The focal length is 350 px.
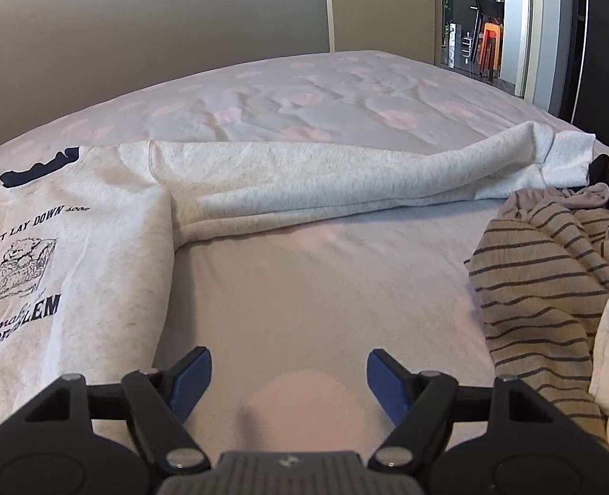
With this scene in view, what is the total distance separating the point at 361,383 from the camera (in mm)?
196

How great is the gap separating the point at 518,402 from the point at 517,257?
140 millimetres

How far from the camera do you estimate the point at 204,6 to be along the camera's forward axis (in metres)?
1.372

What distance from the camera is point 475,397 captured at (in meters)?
0.080

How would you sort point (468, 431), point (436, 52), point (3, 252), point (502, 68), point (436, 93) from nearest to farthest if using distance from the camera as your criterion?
1. point (468, 431)
2. point (3, 252)
3. point (436, 93)
4. point (436, 52)
5. point (502, 68)

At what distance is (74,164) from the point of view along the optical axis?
404 mm

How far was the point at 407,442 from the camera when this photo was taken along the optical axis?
2.37 inches

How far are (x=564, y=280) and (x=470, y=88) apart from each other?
0.669 m

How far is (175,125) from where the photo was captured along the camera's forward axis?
0.552 metres

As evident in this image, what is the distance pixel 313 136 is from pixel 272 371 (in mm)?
340

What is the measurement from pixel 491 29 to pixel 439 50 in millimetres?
1367

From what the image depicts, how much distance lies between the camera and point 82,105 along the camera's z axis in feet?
4.552

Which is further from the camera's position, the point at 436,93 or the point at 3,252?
the point at 436,93

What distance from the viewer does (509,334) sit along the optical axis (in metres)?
0.189

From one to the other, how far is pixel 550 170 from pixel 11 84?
2.006m

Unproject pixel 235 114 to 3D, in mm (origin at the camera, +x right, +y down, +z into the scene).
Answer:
(-114, -224, 559)

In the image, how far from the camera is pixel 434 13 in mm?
1717

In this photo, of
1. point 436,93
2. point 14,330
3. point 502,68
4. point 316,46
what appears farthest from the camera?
point 502,68

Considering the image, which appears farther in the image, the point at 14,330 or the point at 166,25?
the point at 166,25

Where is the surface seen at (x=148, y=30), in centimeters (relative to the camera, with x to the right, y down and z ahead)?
(-72.1, -104.4, 134.0)

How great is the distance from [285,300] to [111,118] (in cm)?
67.7

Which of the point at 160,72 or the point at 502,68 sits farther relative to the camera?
the point at 502,68

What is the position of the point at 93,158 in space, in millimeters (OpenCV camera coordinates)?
(-284, -125, 411)
